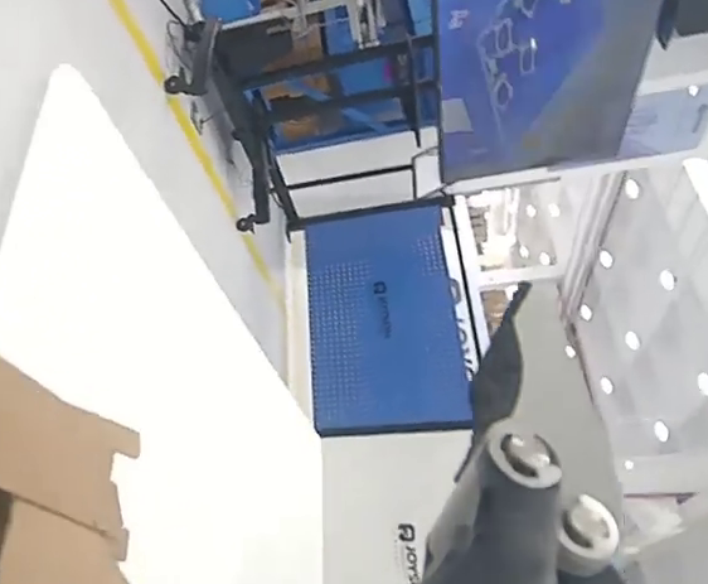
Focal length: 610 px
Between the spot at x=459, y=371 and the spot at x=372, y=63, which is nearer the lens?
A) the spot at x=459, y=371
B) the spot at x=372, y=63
B) the spot at x=372, y=63

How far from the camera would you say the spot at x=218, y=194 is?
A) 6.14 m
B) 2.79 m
B) 2.79 m

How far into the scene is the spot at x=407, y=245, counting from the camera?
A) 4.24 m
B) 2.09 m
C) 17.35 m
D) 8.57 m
A) 4.24 m

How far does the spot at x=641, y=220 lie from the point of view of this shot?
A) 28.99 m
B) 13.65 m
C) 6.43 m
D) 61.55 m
C) 6.43 m

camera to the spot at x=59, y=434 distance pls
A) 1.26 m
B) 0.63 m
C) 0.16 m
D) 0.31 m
D) 0.31 m

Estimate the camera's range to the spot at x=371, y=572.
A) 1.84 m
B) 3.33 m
B) 3.33 m

